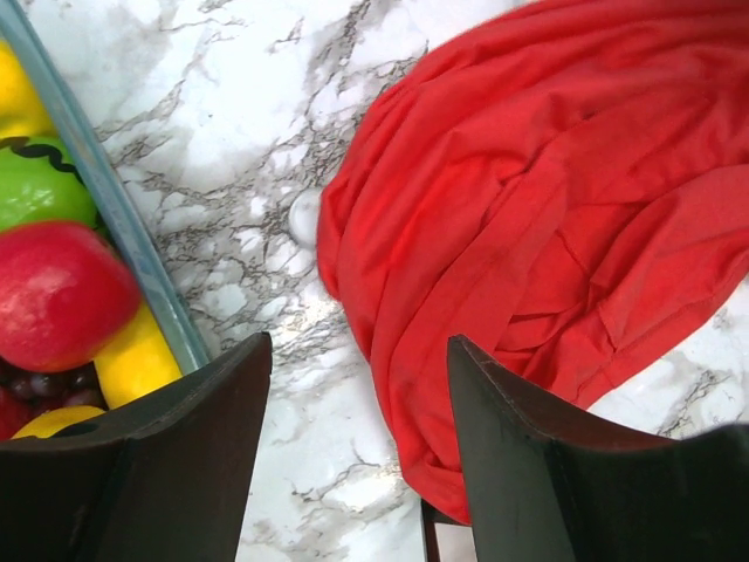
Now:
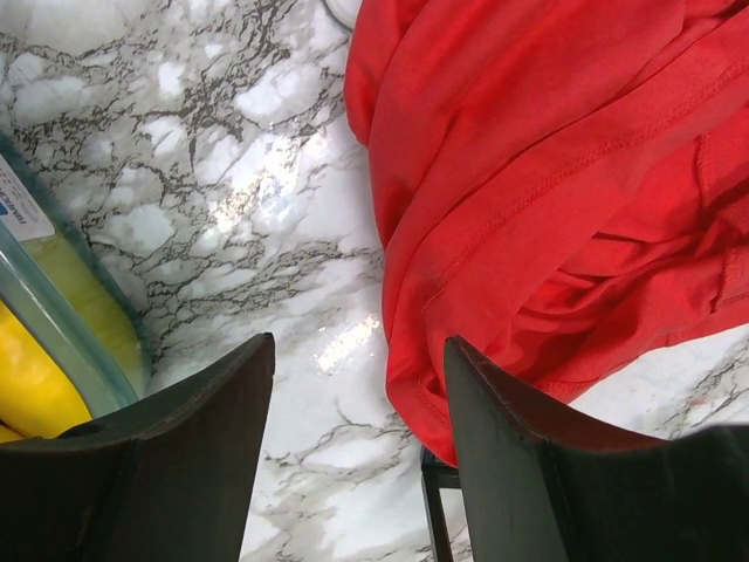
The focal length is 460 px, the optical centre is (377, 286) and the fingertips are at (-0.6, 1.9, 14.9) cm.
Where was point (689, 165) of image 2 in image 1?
[565, 251]
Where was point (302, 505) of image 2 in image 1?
[319, 542]
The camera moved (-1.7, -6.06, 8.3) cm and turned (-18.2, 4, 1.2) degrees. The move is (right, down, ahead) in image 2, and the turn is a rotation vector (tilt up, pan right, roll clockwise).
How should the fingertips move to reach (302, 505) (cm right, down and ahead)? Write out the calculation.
In image 1: (319, 542)
Lens distortion: small
Corrected for the turn = (319, 542) rotated by (18.2, -4, -1.2) degrees = (298, 377)
Shift in y = 377 - 505 = -128 px
Pixels from centre = 377 - 286 = 91 px
Depth = (focal length * move down - pixels from centre * move ahead) / shift = (460 * (-6.06) - 91 * 8.3) / (-128) = (-2787.6 - 755.3) / (-128) = -3542.9 / (-128) = 27.7 cm
Right of the camera = (x - centre x) * depth / focal length = (302 - 377) * 27.7 / 460 = -4.5 cm
Down from the camera = (y - centre y) * depth / focal length = (505 - 286) * 27.7 / 460 = 13.2 cm
Offset = (right, down, depth) - fingertips = (-4.5, 13.2, 27.7) - (-0.6, 1.9, 14.9) = (-3.9, 11.3, 12.8) cm
Between the fingers? no
